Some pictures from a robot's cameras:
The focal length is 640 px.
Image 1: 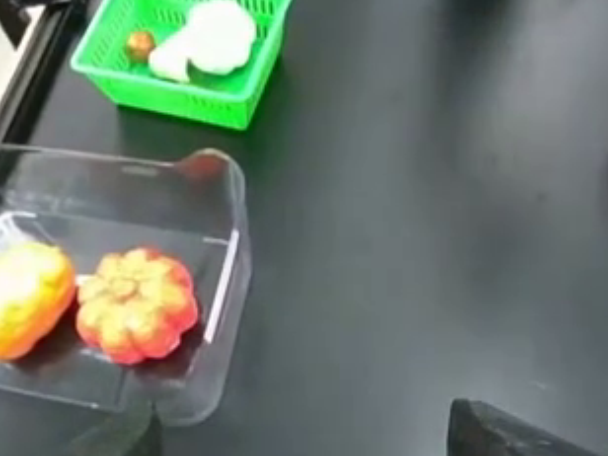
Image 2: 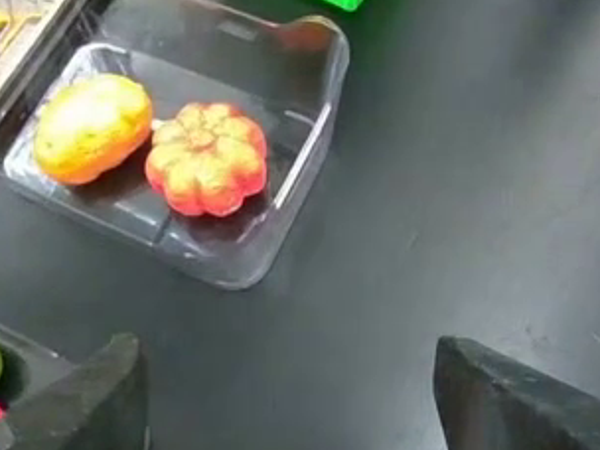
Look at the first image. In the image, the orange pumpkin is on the left.
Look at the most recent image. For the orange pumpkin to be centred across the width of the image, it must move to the right.
